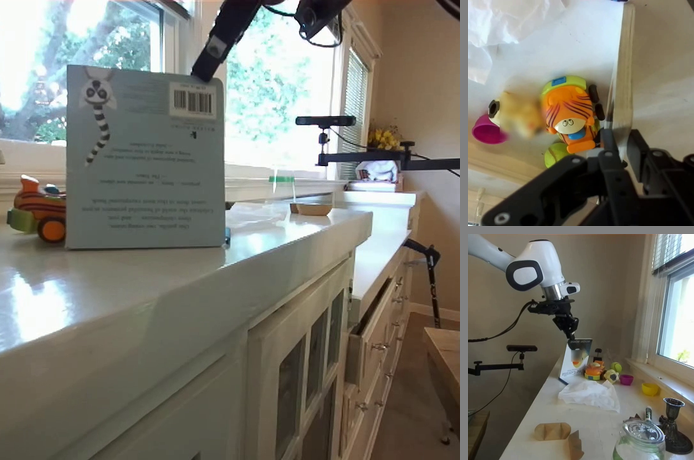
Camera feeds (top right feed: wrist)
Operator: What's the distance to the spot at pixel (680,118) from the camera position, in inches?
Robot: Its depth is about 17.7in.
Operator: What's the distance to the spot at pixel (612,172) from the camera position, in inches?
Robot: Its depth is about 4.1in.
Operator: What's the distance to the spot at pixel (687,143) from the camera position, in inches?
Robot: Its depth is about 20.7in.
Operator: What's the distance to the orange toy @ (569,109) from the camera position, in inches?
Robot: Its depth is about 13.0in.
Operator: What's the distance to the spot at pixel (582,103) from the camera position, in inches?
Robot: Its depth is about 13.0in.
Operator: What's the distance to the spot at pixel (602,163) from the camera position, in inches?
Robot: Its depth is about 4.7in.
